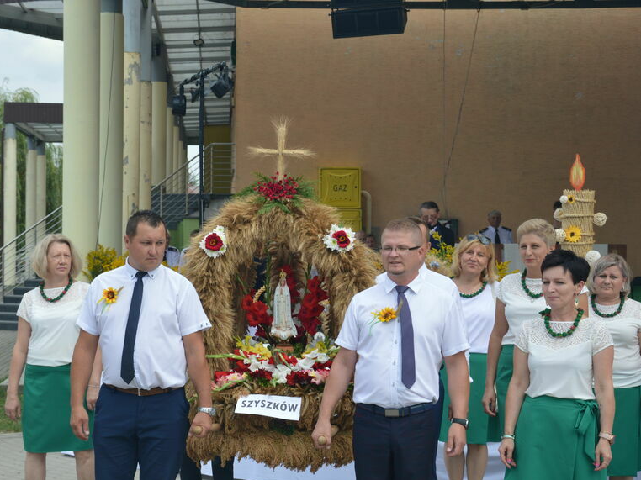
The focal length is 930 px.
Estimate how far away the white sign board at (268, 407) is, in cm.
539.1
